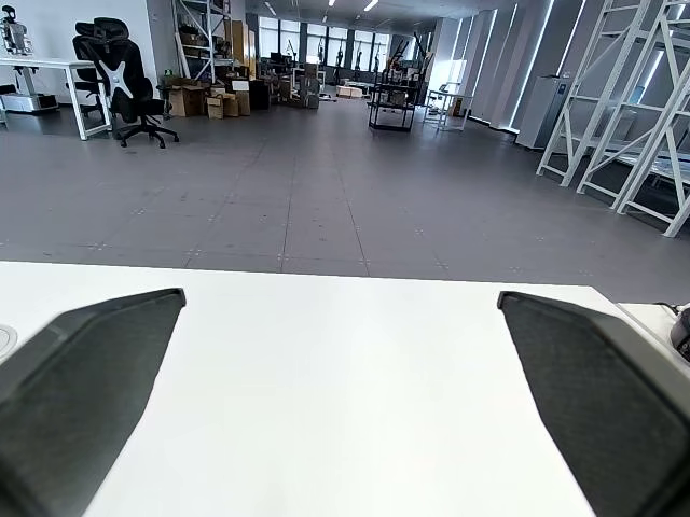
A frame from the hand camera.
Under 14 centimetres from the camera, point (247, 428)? no
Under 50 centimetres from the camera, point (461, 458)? yes
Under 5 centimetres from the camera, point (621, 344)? no
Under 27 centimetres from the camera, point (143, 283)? no
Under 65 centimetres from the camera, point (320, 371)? yes
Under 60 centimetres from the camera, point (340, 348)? yes
